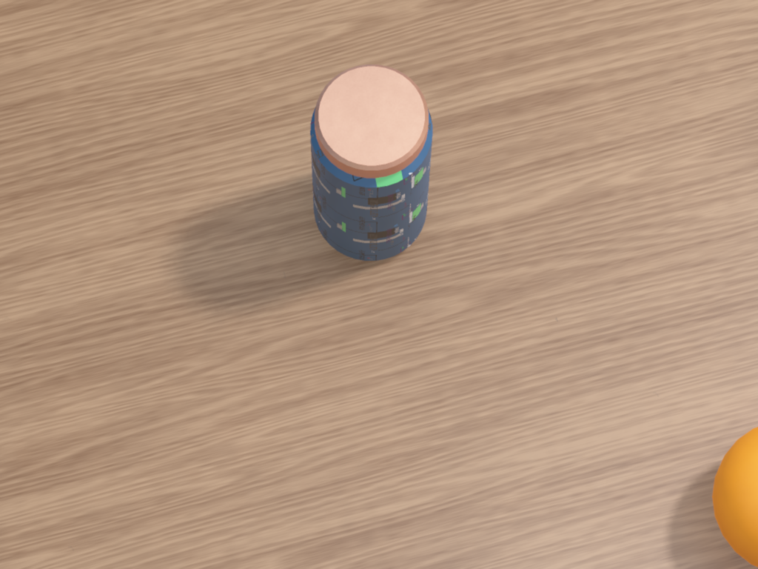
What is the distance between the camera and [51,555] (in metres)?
1.44

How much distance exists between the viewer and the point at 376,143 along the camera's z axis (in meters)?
1.36

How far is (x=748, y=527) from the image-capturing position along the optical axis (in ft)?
4.55

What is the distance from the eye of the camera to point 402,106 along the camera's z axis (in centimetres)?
136.9

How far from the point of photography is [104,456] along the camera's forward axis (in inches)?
57.45

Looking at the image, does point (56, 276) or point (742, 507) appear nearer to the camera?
point (742, 507)

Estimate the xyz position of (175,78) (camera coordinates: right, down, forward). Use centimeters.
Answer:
(-11.6, -11.7, 152.8)

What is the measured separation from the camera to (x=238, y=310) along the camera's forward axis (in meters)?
1.49

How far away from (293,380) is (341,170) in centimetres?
15.1

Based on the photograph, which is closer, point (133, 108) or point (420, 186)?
point (420, 186)

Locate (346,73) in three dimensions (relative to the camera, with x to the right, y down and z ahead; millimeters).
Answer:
(-17, -108, 1374)

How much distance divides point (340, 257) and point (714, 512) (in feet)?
0.83

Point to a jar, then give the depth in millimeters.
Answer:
(371, 161), 1359 millimeters

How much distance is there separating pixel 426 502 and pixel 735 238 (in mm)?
231

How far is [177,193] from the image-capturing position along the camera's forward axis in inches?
59.32

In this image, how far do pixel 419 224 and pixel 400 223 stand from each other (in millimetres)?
35

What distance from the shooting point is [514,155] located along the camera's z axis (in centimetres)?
151.5
